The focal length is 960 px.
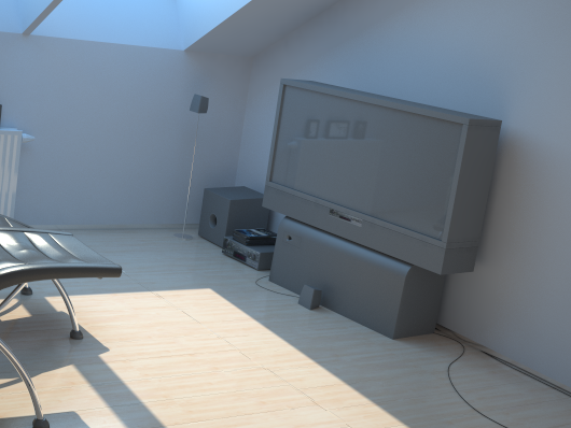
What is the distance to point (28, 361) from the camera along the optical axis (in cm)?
479

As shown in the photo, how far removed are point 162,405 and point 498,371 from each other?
223 centimetres

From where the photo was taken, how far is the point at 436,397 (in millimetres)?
5236

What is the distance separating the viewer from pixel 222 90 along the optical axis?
8.00 meters

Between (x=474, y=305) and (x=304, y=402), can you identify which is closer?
(x=304, y=402)

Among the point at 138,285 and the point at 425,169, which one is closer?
the point at 425,169

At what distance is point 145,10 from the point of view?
7.57 metres

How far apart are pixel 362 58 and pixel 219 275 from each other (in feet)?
6.21

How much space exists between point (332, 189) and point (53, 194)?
7.44ft

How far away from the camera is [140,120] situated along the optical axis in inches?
300

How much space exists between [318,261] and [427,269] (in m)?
0.91

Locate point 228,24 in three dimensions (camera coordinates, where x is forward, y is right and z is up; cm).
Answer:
(729, -43, 146)

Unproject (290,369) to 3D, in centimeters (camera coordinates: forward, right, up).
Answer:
(528, 2, -85)

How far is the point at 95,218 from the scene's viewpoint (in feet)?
24.9

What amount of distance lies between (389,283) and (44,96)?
2.96 metres

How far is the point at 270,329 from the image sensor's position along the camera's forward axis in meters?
5.89

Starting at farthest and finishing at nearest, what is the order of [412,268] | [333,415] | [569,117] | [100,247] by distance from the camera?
[100,247] > [412,268] > [569,117] > [333,415]

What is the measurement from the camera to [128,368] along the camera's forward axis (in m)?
4.92

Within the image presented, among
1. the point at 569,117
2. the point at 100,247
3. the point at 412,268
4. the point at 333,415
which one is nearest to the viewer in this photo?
the point at 333,415

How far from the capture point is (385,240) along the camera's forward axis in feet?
20.2

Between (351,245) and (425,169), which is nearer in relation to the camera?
(425,169)

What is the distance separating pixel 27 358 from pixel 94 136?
292 centimetres

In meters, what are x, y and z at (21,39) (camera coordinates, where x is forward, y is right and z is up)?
(6.85, -1.94, 1.29)
